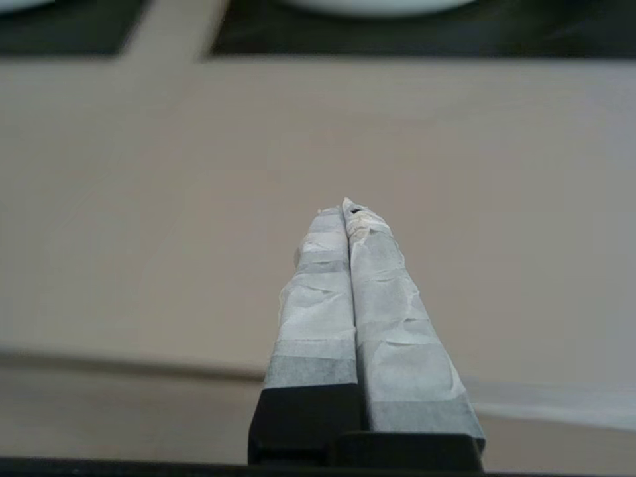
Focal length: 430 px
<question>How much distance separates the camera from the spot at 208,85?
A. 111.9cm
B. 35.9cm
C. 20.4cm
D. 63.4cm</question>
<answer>B</answer>
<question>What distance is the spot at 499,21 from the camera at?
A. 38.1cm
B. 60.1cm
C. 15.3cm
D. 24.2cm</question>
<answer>A</answer>
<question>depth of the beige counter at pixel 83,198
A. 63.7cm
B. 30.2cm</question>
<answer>B</answer>
